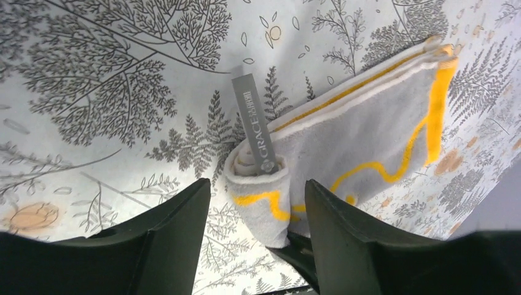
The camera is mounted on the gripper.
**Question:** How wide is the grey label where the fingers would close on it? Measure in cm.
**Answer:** 1.3

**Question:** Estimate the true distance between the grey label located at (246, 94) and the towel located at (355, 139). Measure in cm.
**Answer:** 12.2

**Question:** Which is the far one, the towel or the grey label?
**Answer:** towel

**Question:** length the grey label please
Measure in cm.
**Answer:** 5.9

